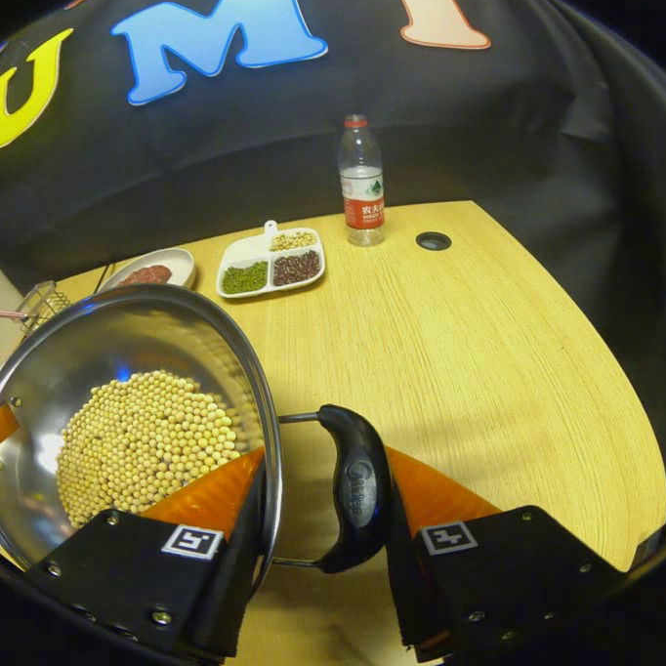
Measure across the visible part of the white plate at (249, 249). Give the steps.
True size ≈ 17.0 cm
Opposite edges: (219, 267), (322, 246)
Size in pixels = sqrt((322 - 219)^2 + (267 - 246)^2) = 105 px
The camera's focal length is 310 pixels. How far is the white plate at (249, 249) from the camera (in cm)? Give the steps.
Depth = focal length * true size / size in pixels = 310 * 17.0 / 105 = 50.2 cm
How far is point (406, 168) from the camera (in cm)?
49.8
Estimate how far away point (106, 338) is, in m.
0.218
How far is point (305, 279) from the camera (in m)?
0.421
